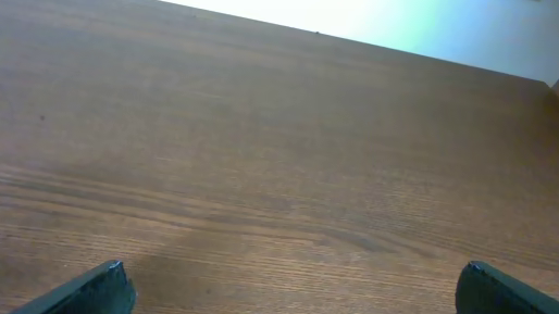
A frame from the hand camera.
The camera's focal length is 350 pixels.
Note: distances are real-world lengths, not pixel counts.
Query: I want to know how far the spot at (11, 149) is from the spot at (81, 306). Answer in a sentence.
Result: Going straight from the spot at (11, 149) to the spot at (81, 306) covers 283 mm.
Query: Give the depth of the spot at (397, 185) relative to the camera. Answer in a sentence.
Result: As far as I can tell, the spot at (397, 185) is 353 mm from the camera.
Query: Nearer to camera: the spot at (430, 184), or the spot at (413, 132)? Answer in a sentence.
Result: Comparing the spot at (430, 184) and the spot at (413, 132), the smaller distance from the camera belongs to the spot at (430, 184).
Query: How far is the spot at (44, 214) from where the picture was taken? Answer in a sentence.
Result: The distance from the camera to the spot at (44, 214) is 257 mm.
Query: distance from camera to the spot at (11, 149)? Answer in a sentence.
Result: Seen from the camera, the spot at (11, 149) lies at a depth of 294 mm.
